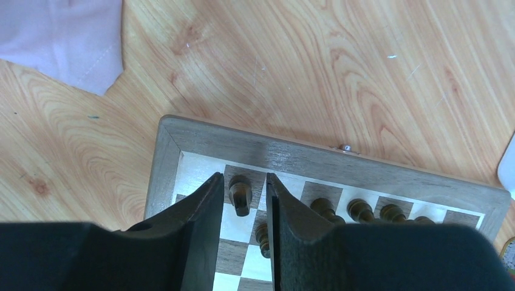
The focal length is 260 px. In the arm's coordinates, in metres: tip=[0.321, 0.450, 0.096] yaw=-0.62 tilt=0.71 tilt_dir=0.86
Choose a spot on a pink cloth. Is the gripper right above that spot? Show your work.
Pink cloth: pixel (59, 33)
Going straight down, the gripper lands at: (242, 161)
Offset right in the image ≈ -0.122 m
Offset up in the image ≈ 0.088 m
Image right, in the arm's axes = (cos(yaw), sin(yaw)) = (cos(-0.62), sin(-0.62)) = (0.814, -0.581)
Image up, in the arm's axes = (-sin(yaw), cos(yaw)) = (0.581, 0.814)
Move = offset right × image right + offset up × image up = -0.122 × (0.814, -0.581) + 0.088 × (0.581, 0.814) = (-0.048, 0.143) m
Goal = tip + move = (0.321, 0.450) + (-0.048, 0.143) = (0.273, 0.593) m
Length of the move = √((-0.048)² + 0.143²) = 0.151 m
Lined up (within 0.02 m)? 0.151 ≥ 0.02, so no
